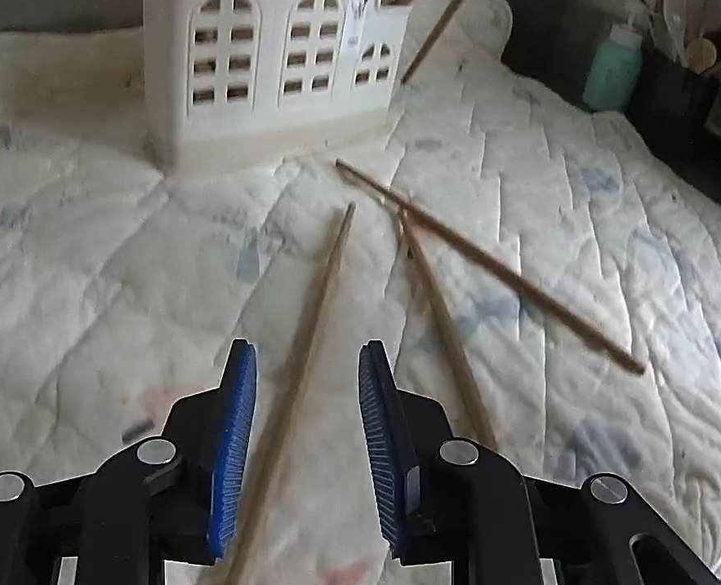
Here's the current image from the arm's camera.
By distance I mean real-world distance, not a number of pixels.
Prompt: How long would a straight line from point (649, 258) to point (424, 467) be? No need to be exact.
Response: around 13 inches

Prompt: Which one is more distant from the lens: point (305, 319) or point (336, 81)?
Response: point (336, 81)

Prompt: How far off is point (649, 258) from whoever took this picture? No need to be exact.
Response: around 13 inches

Prompt: What's the camera's distance to point (356, 111)? No need to be exact.
Response: around 14 inches

Prompt: Between point (447, 159) and point (305, 319), what's the distance? No need to be exact.
Response: around 8 inches

Prompt: what's the real distance point (356, 111) to point (710, 147)
No need to be exact.
Response: around 21 inches

